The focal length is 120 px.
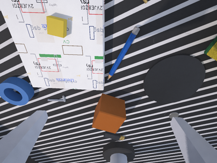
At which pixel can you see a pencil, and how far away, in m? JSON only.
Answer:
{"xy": [123, 51], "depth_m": 0.175}

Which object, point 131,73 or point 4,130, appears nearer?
point 131,73

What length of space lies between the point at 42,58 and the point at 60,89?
7.5 cm

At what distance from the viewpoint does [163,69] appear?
0.19 meters

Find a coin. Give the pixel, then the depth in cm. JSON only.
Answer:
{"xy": [173, 114], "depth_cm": 25.3}

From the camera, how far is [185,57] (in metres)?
0.18

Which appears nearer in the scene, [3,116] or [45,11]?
[45,11]

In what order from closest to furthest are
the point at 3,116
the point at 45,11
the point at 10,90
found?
the point at 45,11 < the point at 10,90 < the point at 3,116

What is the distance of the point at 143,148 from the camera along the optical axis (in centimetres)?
33.9

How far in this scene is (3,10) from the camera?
14.3cm

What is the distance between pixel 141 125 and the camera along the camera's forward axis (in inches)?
11.05

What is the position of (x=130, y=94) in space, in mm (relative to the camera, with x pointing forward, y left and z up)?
(230, -42, -24)

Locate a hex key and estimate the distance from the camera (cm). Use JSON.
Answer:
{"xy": [58, 100], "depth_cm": 24.4}

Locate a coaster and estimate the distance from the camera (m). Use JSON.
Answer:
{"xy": [174, 78], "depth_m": 0.201}

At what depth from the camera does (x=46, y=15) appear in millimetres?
144

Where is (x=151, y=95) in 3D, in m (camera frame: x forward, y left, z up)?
(0.225, -0.080, -0.027)

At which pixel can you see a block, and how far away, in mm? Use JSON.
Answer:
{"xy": [56, 26], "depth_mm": 140}

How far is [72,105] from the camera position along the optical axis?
25.5 cm

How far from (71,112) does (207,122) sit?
301 mm

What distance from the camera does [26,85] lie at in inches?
8.65

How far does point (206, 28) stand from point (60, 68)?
21.0cm

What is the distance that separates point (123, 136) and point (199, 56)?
0.24m

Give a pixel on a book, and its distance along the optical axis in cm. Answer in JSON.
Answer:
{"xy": [56, 53], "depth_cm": 17.1}
